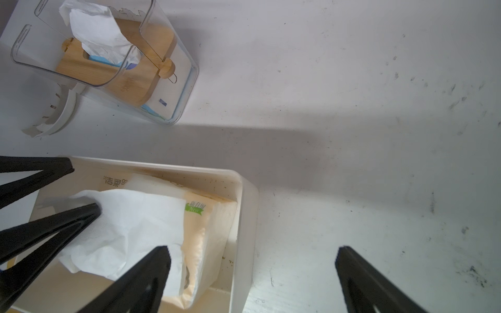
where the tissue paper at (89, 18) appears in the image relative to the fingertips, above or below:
above
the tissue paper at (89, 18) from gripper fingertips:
27.0 cm
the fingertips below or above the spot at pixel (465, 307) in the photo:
above
